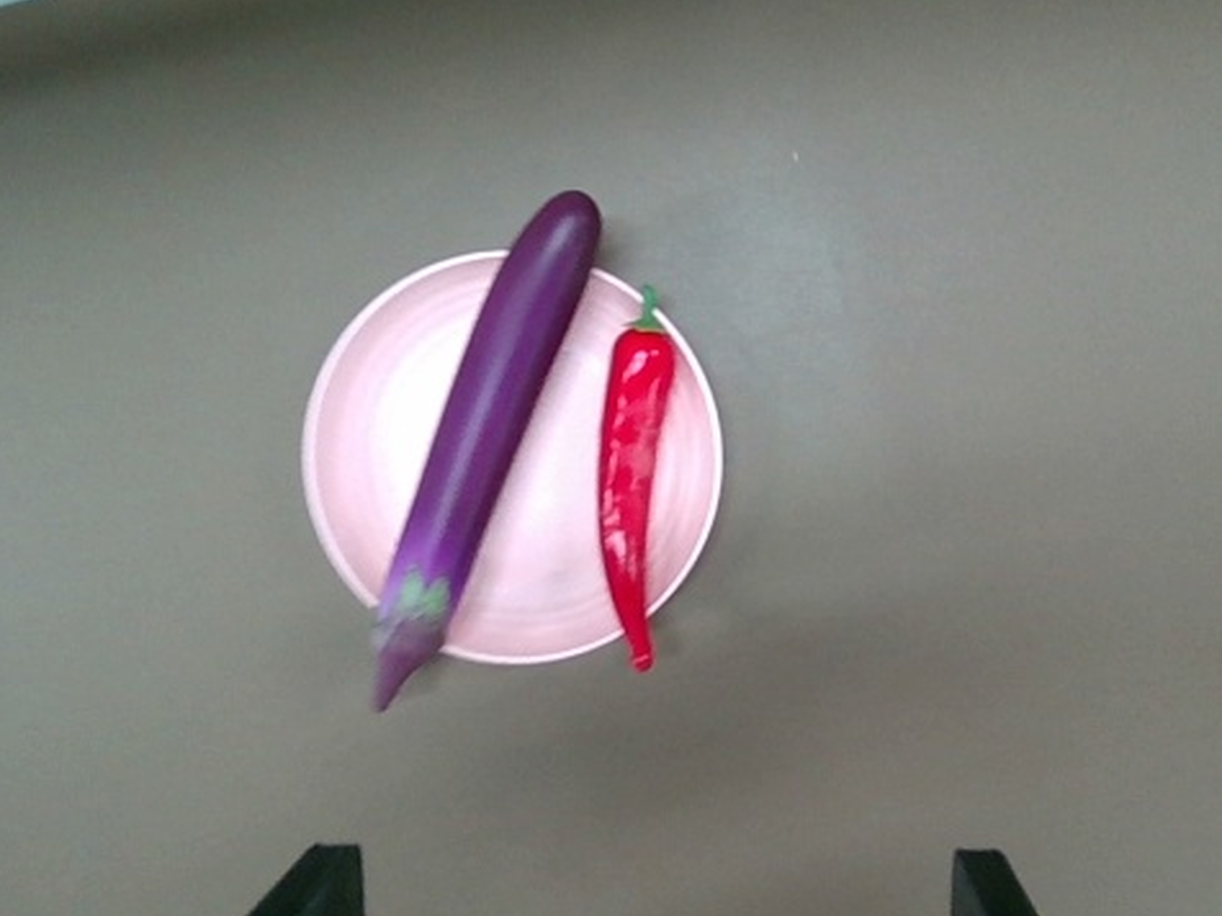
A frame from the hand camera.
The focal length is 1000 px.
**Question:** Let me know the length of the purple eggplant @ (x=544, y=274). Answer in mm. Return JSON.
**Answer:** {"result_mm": 249}

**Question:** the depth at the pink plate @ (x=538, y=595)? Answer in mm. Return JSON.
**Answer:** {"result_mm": 499}

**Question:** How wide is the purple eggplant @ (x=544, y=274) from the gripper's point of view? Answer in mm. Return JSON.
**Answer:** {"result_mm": 35}

